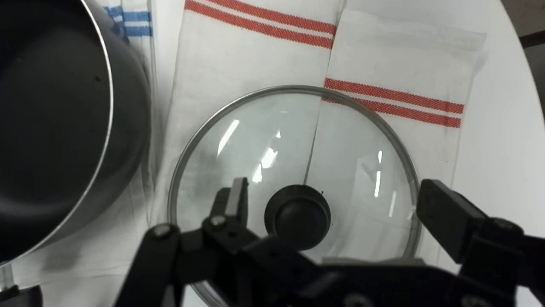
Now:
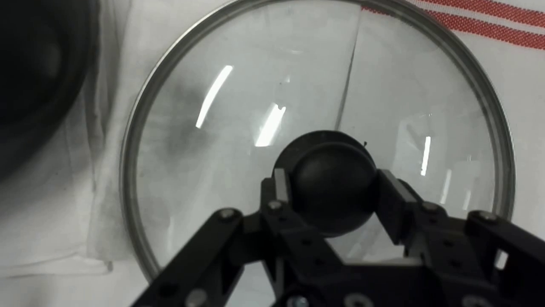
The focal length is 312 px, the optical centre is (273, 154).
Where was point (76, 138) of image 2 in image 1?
[136, 187]
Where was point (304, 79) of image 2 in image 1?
[284, 146]
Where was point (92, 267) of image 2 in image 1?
hidden
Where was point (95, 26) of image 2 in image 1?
[149, 116]
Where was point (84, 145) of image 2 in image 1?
[141, 191]
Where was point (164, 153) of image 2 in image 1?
[194, 196]
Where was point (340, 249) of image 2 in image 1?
[310, 257]
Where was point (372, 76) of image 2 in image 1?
[329, 143]
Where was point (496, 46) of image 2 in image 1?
[411, 123]
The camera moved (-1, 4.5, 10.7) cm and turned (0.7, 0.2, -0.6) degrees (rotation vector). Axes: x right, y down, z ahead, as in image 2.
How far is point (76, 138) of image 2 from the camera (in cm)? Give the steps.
Same point in image 1: (136, 187)
Lens distortion: small
Corrected for the turn = (136, 187) rotated by (-0.7, -0.2, 0.6) degrees = (134, 189)
Disparity in x = 134 - 76 = 58 px
Pixels from centre = 134 - 273 = -139 px
Depth = (focal length · move right - pixels from centre · move ahead) / disparity = (312 · (-1) - (-139) · 10.7) / 58 = (-312 - (-1487.3)) / 58 = 1175.3 / 58 = 20.3 cm
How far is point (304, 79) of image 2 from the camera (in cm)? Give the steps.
Same point in image 1: (284, 146)
Lens distortion: small
Corrected for the turn = (284, 146) rotated by (-0.7, -0.2, 0.6) degrees = (283, 150)
Disparity in y = 150 - 79 = 71 px
Pixels from centre = 150 - 154 = -4 px
Depth = (focal length · move down - pixels from centre · move ahead) / disparity = (312 · 4.5 - (-4) · 10.7) / 71 = (1404 - (-42.8)) / 71 = 1446.8 / 71 = 20.4 cm
